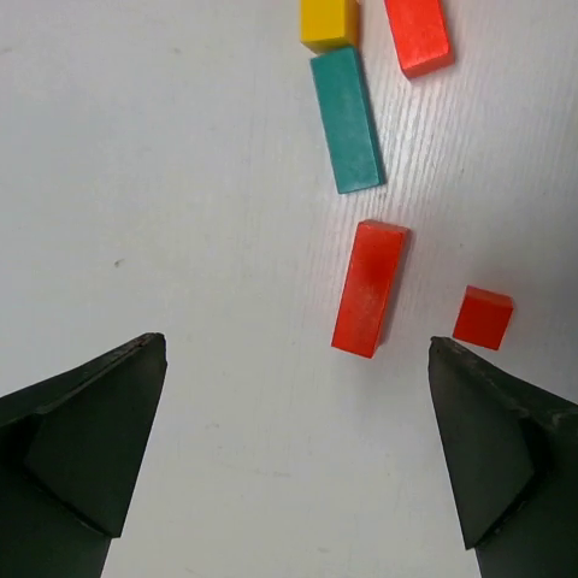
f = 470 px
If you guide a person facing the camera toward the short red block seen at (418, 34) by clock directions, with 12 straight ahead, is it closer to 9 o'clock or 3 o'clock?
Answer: 9 o'clock
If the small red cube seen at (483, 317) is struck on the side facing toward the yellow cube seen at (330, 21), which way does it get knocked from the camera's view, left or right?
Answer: right
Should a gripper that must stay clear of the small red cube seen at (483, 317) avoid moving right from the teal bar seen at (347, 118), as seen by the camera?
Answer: yes
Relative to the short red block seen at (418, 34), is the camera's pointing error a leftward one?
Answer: yes
